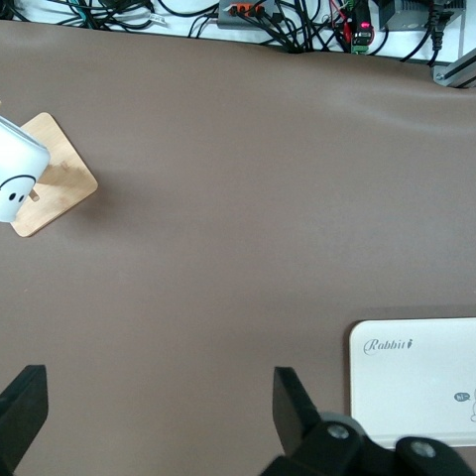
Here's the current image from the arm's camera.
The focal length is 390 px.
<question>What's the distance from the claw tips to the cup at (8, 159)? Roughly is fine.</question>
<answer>My estimate: 12 in.</answer>
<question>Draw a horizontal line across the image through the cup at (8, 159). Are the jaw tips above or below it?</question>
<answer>The jaw tips appear below the cup at (8, 159) in the image.</answer>
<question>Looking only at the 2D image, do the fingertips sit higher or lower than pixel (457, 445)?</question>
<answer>The fingertips are higher in the 2D image.</answer>
